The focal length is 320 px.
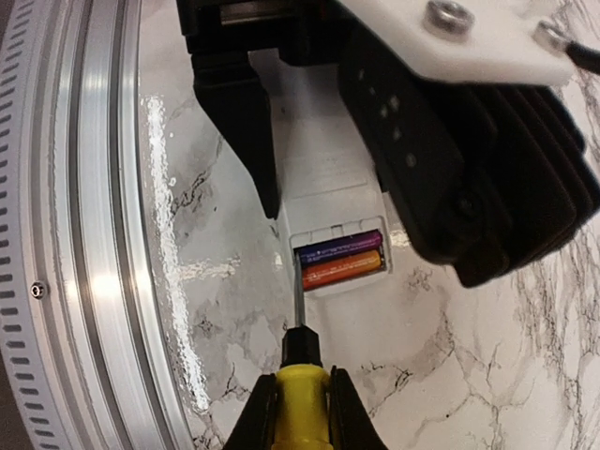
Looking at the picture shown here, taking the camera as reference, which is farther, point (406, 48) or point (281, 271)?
point (281, 271)

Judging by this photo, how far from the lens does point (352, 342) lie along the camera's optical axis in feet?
0.552

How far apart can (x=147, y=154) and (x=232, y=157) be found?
4.8 cm

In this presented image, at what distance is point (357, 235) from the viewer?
6.10 inches

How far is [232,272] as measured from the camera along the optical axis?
165 mm

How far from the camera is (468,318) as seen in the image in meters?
0.177

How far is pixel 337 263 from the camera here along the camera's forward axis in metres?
0.154

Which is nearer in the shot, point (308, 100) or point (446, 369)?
point (308, 100)

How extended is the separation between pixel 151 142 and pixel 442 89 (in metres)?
0.164

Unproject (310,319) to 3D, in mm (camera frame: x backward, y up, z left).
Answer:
(-167, -51, -10)

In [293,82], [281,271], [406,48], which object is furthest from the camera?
[281,271]

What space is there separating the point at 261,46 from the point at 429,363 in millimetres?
188

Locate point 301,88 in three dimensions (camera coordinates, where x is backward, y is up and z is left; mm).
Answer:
(-148, 65, -4)

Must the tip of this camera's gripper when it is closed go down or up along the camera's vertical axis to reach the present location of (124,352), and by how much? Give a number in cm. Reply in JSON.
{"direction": "down", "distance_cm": 2.1}

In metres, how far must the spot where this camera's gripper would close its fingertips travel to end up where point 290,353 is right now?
0.011

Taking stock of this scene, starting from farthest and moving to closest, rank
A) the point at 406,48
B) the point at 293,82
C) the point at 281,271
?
the point at 281,271
the point at 293,82
the point at 406,48

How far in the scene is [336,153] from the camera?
0.495 feet

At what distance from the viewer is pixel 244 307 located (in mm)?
164

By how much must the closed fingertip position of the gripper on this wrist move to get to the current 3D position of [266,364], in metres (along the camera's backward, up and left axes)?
(-0.068, -0.025, 0.016)

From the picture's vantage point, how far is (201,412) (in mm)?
156

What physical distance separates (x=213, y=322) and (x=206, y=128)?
0.343 feet

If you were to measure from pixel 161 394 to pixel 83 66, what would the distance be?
208 mm

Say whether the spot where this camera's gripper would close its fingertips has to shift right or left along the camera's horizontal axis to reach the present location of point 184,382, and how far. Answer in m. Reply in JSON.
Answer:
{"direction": "left", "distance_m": 0.062}

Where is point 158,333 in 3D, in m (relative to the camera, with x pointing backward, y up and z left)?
(-0.157, -0.059, 0.072)

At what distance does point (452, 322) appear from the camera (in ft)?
0.577

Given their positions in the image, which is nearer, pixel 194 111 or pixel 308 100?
pixel 308 100

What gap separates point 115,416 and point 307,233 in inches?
6.19
